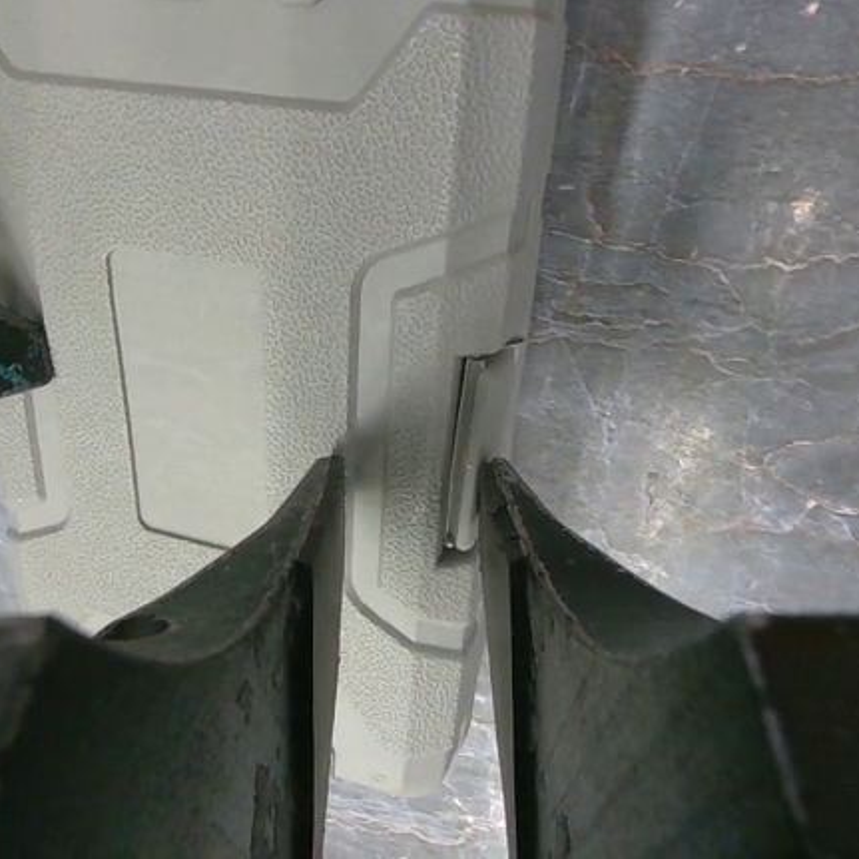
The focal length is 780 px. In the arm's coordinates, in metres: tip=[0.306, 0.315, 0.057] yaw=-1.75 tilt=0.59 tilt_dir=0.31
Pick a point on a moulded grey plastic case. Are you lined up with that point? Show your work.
Moulded grey plastic case: at (242, 132)
Spot straight below the gripper: (411, 475)
Error right in the picture: about -0.027 m
Error up in the picture: about 0.062 m
Picture right, in the arm's axes = (cos(yaw), sin(yaw)) = (cos(-1.75), sin(-1.75)) = (-0.178, -0.984)
Picture up, in the arm's axes = (-sin(yaw), cos(yaw)) = (0.984, -0.178)
Move = error right * picture right + error up * picture up = -0.027 * (-0.178, -0.984) + 0.062 * (0.984, -0.178) = (0.066, 0.016) m
New position = tip + move = (0.306, 0.315) + (0.066, 0.016) = (0.372, 0.331) m
Length of the move = sqrt(0.066^2 + 0.016^2) = 0.068 m
Lined up (within 0.02 m)? 0.068 >= 0.02, so no
